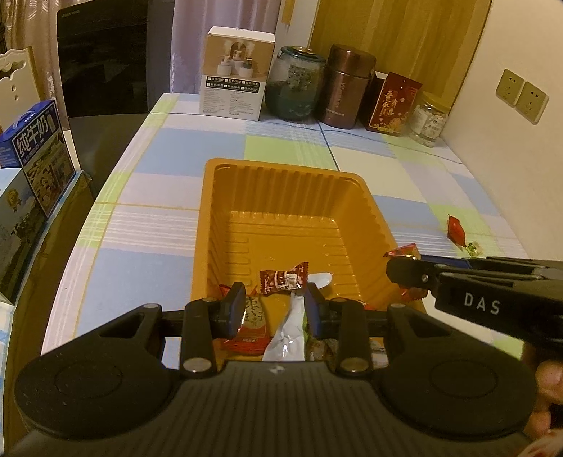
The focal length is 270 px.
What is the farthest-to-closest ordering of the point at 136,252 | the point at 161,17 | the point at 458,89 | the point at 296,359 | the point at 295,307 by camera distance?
1. the point at 458,89
2. the point at 161,17
3. the point at 136,252
4. the point at 295,307
5. the point at 296,359

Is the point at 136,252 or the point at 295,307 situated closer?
the point at 295,307

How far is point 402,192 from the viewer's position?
18.72 inches

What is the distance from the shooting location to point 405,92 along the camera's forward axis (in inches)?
21.85

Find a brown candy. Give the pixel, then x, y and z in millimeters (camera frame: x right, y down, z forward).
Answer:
(283, 279), at (2, 53, 275)

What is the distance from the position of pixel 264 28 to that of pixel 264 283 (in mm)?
1377

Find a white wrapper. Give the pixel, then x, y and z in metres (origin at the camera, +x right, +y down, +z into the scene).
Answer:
(289, 337), at (0.007, 0.098, 0.228)

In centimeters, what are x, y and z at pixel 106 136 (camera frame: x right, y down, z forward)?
(-56.7, -29.7, 70.4)

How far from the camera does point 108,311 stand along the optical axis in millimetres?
225

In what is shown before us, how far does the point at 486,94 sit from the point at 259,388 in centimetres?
87.8

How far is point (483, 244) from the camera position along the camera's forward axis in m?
0.424

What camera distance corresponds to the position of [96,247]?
10.57 inches

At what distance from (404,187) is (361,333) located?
48.4 centimetres

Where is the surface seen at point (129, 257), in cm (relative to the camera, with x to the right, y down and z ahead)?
(-17.4, 3.5, 27.2)

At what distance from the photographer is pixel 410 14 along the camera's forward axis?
0.466 m

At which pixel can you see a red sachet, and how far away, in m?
(249, 328), 0.222 m

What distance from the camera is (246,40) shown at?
0.414 m

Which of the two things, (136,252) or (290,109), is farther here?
(290,109)

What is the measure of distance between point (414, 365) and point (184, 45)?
1610 mm

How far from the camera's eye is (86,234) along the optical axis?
0.906ft
